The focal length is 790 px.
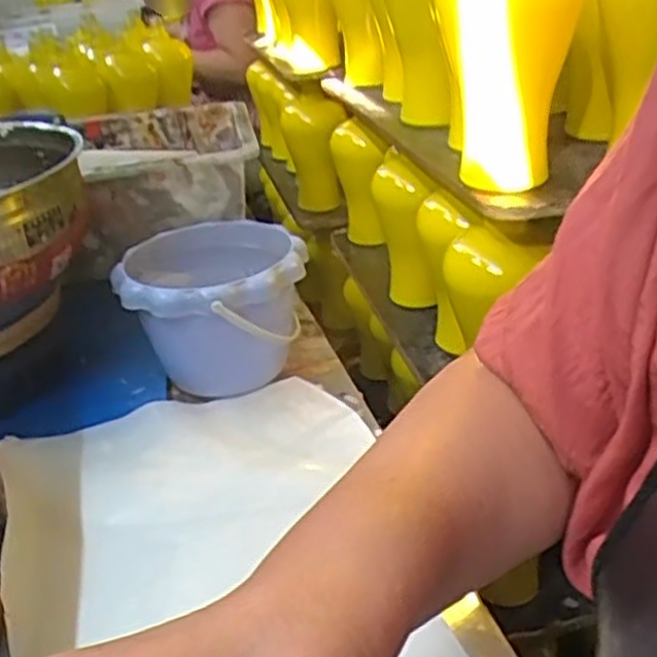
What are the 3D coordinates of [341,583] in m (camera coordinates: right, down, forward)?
(0.004, 0.074, 0.226)

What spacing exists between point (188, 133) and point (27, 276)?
2.231 feet

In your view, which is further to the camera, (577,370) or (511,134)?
(511,134)

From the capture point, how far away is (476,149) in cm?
60.5

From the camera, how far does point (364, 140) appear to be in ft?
3.61

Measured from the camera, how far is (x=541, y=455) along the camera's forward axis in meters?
0.35

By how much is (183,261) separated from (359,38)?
0.47 meters

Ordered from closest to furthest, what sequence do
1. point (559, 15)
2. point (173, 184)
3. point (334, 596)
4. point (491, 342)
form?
point (334, 596) < point (491, 342) < point (559, 15) < point (173, 184)

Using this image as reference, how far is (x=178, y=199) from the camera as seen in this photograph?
0.89 metres

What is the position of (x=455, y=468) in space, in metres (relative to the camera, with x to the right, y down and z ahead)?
(0.051, 0.056, 0.313)

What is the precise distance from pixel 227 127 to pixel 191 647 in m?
1.05

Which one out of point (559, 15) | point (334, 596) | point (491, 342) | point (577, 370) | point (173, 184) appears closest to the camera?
point (334, 596)

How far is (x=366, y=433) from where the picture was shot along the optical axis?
1.990 ft

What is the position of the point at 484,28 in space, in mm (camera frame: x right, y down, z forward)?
(113, -218, 574)

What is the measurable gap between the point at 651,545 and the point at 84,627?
36.0cm

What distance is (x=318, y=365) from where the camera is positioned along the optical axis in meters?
0.71

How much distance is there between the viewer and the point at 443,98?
0.82m

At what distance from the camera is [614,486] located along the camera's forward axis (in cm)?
32.5

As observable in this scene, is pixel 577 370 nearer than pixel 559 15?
Yes

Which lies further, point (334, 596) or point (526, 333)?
point (526, 333)

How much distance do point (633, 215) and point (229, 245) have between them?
0.50 metres

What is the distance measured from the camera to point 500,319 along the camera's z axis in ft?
1.24

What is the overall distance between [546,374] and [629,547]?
80 millimetres
